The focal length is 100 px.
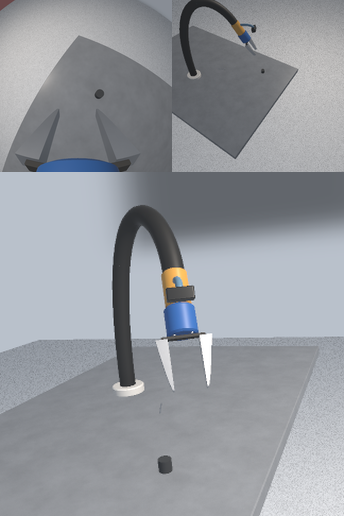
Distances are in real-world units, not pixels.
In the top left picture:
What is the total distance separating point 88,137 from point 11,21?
2.862 metres

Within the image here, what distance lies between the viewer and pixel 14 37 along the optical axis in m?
1.324

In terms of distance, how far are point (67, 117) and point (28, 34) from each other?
1773 millimetres

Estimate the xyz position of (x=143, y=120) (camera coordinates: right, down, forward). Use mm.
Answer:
(198, 118, 275)

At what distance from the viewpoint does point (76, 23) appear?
1475mm

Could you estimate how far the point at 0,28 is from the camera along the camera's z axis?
1439 mm

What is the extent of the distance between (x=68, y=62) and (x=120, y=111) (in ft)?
0.766

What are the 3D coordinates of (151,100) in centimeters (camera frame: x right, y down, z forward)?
(24.8, 5.2, 30.0)

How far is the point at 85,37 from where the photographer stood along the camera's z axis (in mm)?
1370

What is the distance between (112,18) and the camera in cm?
162.8

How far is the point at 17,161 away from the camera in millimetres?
194

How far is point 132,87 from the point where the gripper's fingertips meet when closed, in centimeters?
23.8

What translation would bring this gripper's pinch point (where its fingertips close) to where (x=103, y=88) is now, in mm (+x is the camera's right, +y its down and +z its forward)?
(67, -36, 145)

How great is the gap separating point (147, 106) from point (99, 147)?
8.60 inches

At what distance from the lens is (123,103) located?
0.948ft

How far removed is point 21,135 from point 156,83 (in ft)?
1.739

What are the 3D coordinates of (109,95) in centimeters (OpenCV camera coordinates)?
(7.2, 2.8, 29.4)

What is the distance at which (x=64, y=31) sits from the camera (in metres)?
1.387

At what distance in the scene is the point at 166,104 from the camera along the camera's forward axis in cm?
30.0

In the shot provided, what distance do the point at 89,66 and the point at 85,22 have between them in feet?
5.259

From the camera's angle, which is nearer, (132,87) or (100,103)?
(100,103)
